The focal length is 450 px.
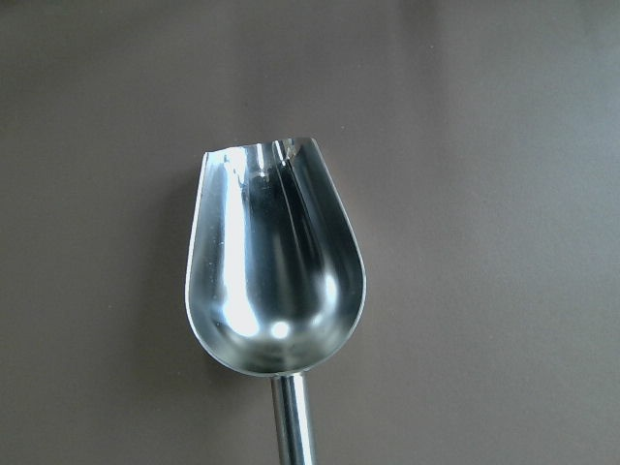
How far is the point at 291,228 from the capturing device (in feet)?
0.890

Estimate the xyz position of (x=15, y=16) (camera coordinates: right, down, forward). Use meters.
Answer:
(-0.213, -0.155, 0.321)

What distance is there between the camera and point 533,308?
0.877ft

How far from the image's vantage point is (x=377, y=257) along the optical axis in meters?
0.277

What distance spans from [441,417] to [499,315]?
69 millimetres

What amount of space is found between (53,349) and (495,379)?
26.8cm

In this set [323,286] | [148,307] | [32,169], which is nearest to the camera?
[323,286]

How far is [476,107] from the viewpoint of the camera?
0.957ft

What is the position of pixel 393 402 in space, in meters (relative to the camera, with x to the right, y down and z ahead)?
(0.048, 0.100, 0.261)

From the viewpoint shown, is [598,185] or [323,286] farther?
[598,185]

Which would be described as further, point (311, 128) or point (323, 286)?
point (311, 128)

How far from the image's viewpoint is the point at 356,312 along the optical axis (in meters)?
0.237

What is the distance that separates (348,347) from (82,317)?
6.53 inches

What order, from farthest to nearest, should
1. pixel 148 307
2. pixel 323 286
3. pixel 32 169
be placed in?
pixel 32 169 → pixel 148 307 → pixel 323 286

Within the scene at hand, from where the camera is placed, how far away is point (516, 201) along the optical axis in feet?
0.916

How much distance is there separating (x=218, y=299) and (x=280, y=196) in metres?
0.073

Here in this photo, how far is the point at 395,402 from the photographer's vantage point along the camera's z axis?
261 mm

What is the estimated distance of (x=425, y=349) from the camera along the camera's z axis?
10.46 inches

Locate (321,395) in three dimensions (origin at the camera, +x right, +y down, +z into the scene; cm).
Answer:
(0.6, 9.7, 26.4)

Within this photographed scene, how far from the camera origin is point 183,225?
0.940 feet

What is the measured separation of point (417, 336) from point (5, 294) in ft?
0.854

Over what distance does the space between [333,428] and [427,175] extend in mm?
164
